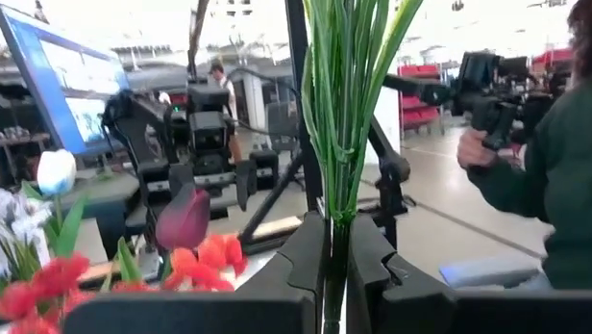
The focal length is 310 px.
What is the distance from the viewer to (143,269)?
70.3 centimetres

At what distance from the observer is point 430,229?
258.8 cm

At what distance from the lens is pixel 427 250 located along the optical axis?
2277 millimetres

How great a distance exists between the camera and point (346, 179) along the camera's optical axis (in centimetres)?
10.1

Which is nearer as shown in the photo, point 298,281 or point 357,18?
point 298,281

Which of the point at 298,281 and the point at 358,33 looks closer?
the point at 298,281

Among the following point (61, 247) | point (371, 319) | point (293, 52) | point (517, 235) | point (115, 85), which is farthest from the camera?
point (517, 235)

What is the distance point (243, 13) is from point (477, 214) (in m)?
4.308

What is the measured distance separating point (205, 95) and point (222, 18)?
16.517 feet

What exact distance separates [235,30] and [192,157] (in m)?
5.063

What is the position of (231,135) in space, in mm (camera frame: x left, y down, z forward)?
(92, -45, 445)

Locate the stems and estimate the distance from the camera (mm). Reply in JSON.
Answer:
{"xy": [343, 111], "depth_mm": 98}

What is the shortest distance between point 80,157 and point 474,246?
2458 millimetres

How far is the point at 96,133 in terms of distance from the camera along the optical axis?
40.02 inches

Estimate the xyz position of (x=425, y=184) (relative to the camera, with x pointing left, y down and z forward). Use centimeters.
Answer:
(-153.1, 20.6, 365.8)

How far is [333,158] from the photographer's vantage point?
102mm

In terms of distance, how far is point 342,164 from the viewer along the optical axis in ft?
0.327

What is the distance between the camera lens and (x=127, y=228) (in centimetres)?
90.0
